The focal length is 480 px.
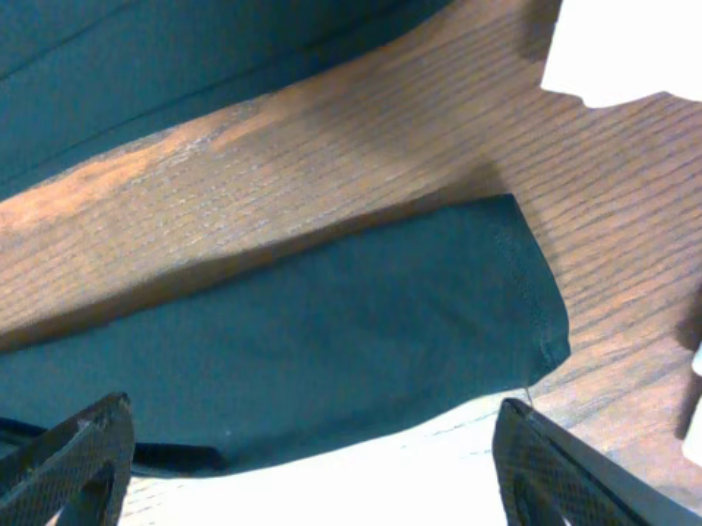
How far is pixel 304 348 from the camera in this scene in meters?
0.204

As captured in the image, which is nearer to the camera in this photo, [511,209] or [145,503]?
[511,209]

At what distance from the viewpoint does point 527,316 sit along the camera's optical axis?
0.195m

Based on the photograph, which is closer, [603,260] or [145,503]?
[603,260]

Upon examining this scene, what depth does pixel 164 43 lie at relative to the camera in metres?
0.191

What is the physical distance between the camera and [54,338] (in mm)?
209

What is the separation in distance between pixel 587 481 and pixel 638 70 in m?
0.150

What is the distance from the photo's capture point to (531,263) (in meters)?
0.193

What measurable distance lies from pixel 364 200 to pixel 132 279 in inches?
4.26

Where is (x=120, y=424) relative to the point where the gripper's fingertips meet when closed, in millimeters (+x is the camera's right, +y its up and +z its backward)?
(-36, 4, 8)

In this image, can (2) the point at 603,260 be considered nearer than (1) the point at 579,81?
No

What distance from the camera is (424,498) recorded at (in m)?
0.211

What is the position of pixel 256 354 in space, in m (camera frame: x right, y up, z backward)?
(-0.041, -0.040, -0.205)

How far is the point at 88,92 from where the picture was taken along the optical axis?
7.67 inches

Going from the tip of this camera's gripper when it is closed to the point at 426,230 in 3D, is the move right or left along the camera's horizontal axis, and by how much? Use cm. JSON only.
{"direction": "right", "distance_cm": 3.8}

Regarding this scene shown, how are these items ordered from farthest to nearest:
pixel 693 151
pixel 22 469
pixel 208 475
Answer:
pixel 208 475 > pixel 693 151 > pixel 22 469

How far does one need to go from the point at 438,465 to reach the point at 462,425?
2.1 centimetres

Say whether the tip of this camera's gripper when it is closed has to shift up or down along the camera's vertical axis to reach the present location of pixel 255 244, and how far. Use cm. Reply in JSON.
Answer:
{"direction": "up", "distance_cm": 4.2}

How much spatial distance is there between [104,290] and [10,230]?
0.052 meters

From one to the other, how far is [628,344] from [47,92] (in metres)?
0.266

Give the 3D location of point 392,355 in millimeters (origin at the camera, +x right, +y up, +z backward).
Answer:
(17, -39, -202)

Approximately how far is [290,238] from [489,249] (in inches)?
3.19

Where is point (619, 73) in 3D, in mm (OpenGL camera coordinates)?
(90, 64, -166)

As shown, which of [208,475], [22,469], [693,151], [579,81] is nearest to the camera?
[22,469]

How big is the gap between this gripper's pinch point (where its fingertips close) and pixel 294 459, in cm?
12.9

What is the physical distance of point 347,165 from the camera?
0.195 m

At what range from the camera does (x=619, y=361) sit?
201 mm
